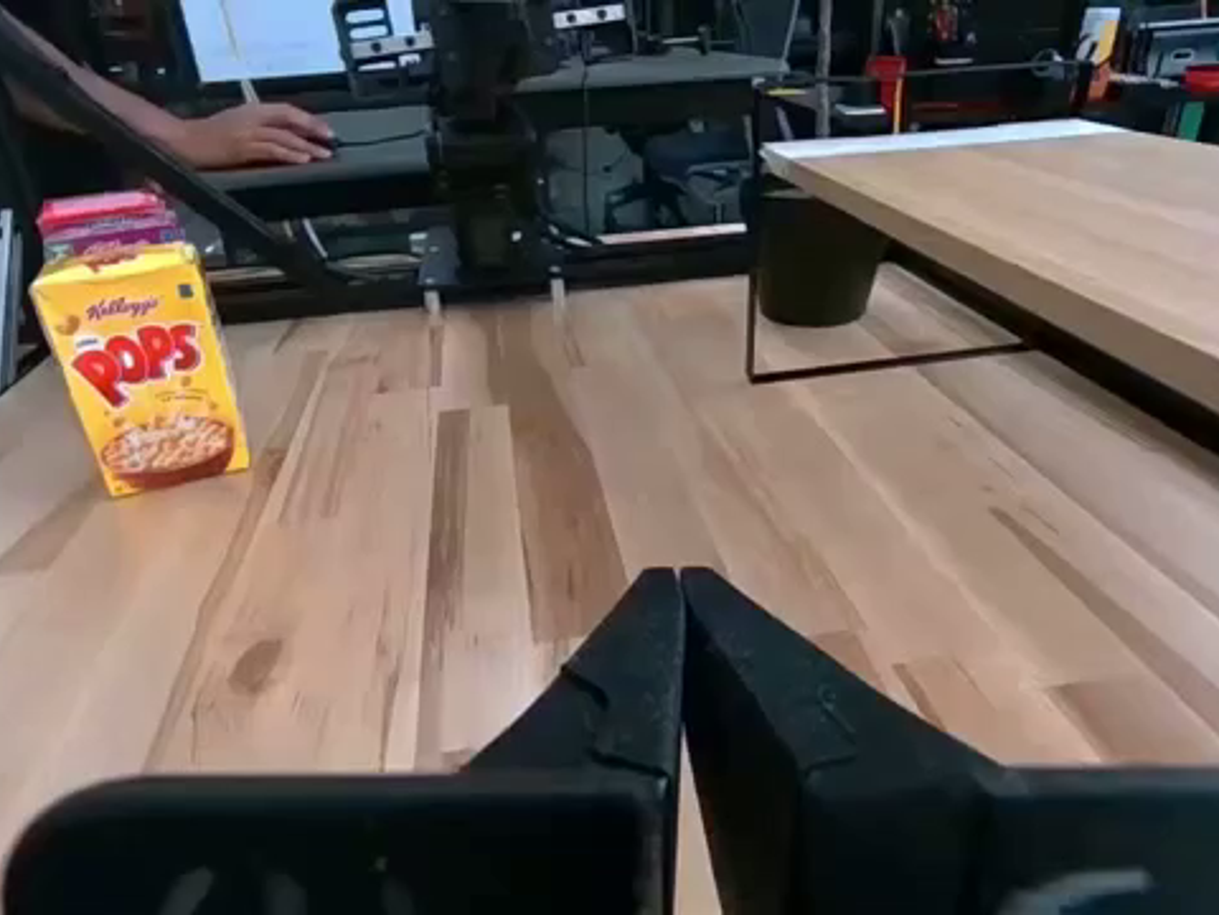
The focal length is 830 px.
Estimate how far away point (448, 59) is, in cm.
51.3
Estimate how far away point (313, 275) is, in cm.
70.0
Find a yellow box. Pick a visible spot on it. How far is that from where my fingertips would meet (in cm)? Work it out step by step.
Where the fingertips would meet: pixel (687, 598), depth ≈ 10.9 cm
Yellow box: pixel (125, 306), depth ≈ 40.9 cm
Ahead = object depth − fingertip depth = 40.9 − 10.9 = 30.0 cm
Right of the fingertips ≈ -25.2 cm
Down from the fingertips ≈ -9.4 cm
Total distance = √(ahead² + right² + down²) = √(30.0² + (-25.2)² + (-9.4)²) = 40.3 cm
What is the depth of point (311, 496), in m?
0.441
